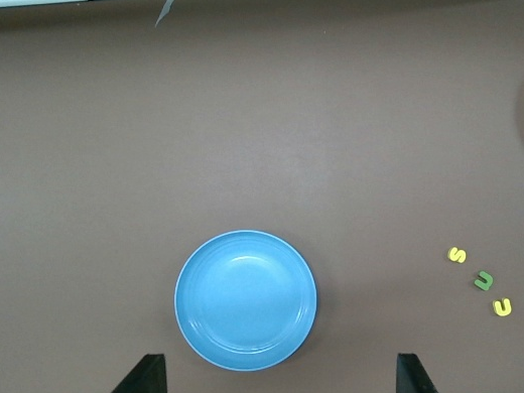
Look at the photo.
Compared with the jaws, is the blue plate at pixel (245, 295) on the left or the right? left
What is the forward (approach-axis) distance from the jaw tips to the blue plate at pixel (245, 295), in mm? 395
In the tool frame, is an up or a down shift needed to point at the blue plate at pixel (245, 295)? down
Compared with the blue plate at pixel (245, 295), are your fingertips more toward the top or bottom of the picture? bottom
